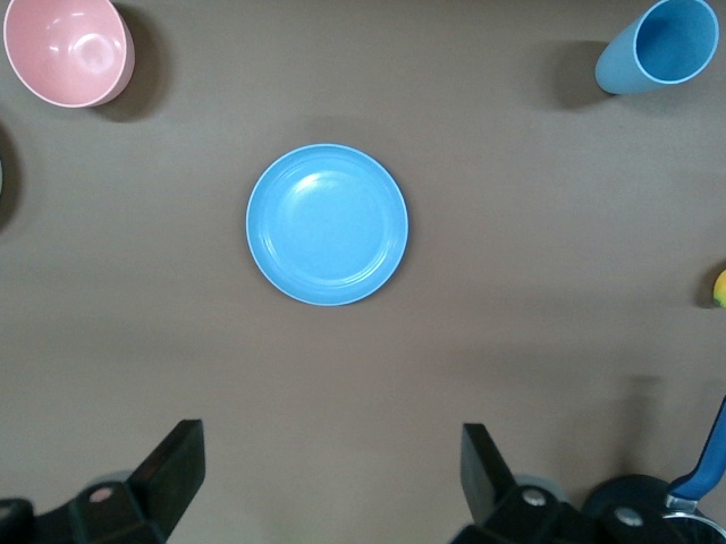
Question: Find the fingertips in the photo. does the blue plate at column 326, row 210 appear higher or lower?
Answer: higher

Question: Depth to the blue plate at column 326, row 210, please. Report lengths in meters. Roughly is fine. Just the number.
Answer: 0.55

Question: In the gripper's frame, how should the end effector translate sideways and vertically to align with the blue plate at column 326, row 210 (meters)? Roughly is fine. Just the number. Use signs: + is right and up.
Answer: -0.04, 0.09

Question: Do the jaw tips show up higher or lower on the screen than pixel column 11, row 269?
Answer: lower

